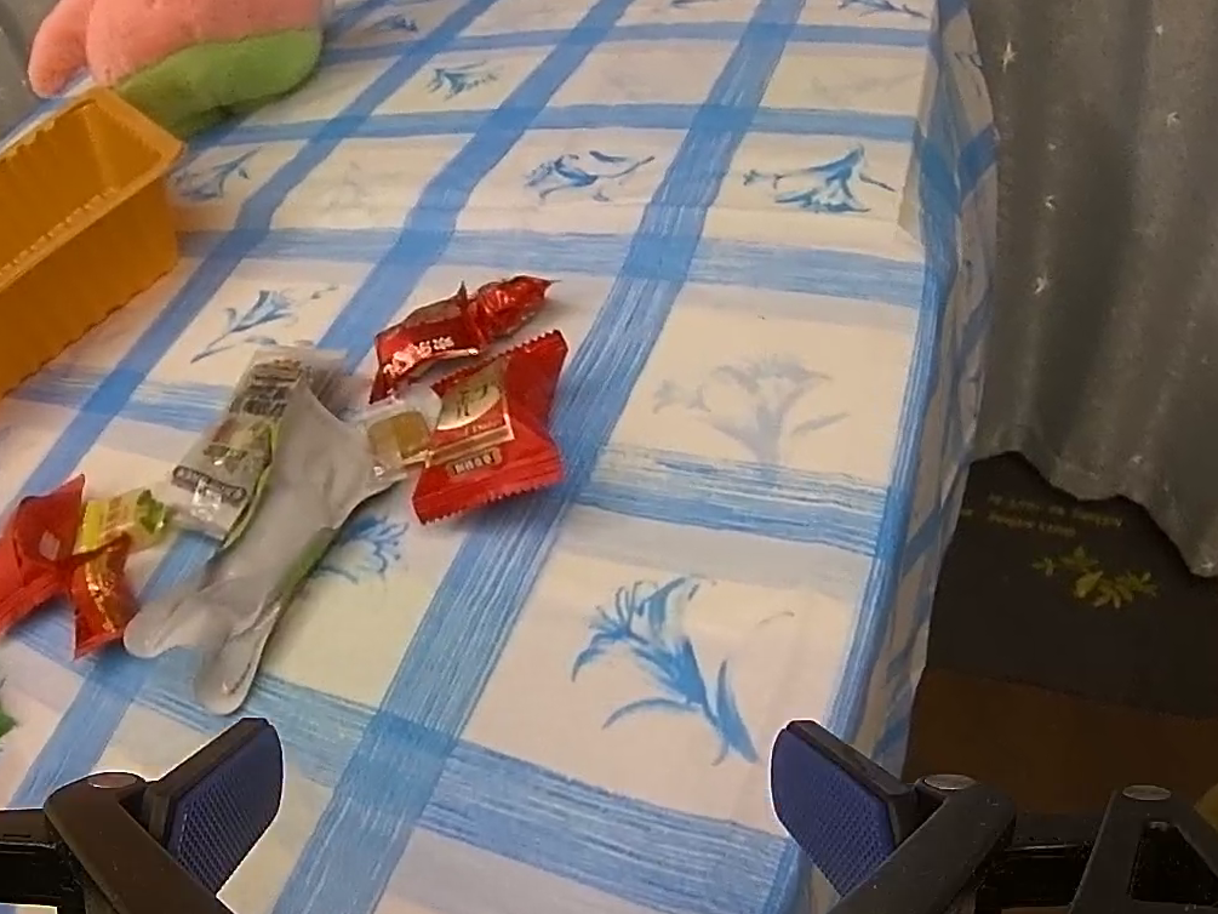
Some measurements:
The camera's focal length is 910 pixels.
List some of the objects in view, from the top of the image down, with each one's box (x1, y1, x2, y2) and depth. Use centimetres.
- red snack packet: [371, 275, 553, 401], 34.2 cm
- red snack packet: [413, 331, 567, 522], 27.6 cm
- clear plastic snack packet: [155, 347, 344, 547], 31.1 cm
- clear plastic snack packet: [125, 384, 402, 714], 30.6 cm
- clear plastic snack packet: [351, 388, 442, 472], 31.3 cm
- small yellow packet: [73, 490, 172, 556], 32.4 cm
- red snack packet: [68, 539, 138, 658], 29.7 cm

